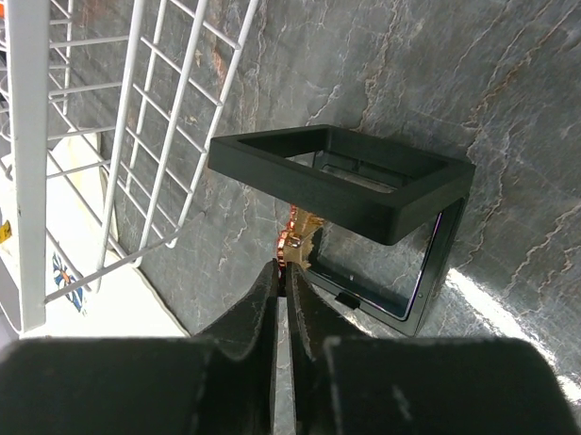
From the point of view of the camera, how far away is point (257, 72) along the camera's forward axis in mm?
195

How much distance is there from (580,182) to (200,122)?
0.195 metres

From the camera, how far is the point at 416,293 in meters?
0.155

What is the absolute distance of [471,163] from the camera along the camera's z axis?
13.3 centimetres

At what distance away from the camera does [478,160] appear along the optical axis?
13.7 centimetres

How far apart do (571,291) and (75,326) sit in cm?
54.2

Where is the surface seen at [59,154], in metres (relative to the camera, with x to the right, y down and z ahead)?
(-0.213, -0.058, 0.336)

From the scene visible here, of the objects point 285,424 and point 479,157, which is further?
point 285,424

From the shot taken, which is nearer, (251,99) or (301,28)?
(301,28)

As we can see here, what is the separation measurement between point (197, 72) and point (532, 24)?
0.568 feet

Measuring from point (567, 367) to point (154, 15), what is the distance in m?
0.273

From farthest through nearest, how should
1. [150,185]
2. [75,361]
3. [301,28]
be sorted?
[150,185] > [301,28] > [75,361]

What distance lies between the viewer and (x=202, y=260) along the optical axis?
0.268 meters

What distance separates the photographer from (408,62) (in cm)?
14.5

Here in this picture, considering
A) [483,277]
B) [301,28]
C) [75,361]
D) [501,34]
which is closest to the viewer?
[75,361]

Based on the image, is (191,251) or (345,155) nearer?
(345,155)

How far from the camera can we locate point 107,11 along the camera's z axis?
0.268m

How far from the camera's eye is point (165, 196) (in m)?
0.279

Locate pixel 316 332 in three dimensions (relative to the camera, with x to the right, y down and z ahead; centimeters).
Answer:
(0.5, 2.4, 7.5)

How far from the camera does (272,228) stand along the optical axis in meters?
0.215

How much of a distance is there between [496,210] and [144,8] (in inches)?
5.59

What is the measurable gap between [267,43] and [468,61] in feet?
0.324

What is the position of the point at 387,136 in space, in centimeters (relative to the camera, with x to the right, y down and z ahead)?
(4.1, -3.4, 15.8)
